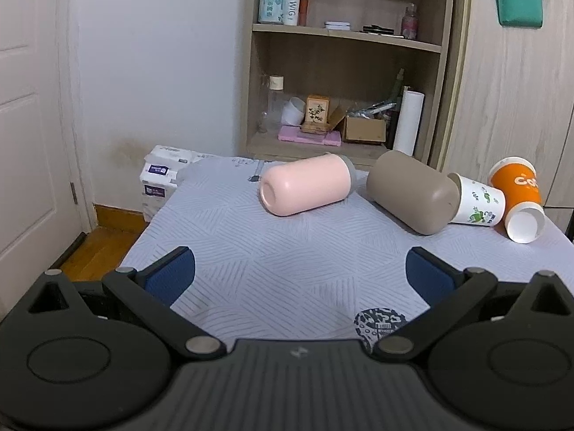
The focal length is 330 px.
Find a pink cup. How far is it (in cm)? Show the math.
Pixel: (299, 186)
Edge pixels: (259, 197), (354, 169)
Span in the image = √((354 − 259)² + (197 − 169)²) = 99 px
True span ≈ 12.4 cm
Distance from the camera = focal length × true span / span in the image = 330 × 12.4 / 99 = 41.3 cm
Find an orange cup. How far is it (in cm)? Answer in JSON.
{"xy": [512, 176], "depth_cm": 41.5}
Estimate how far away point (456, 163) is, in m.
0.748
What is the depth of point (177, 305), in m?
0.238
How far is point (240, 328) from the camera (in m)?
0.226
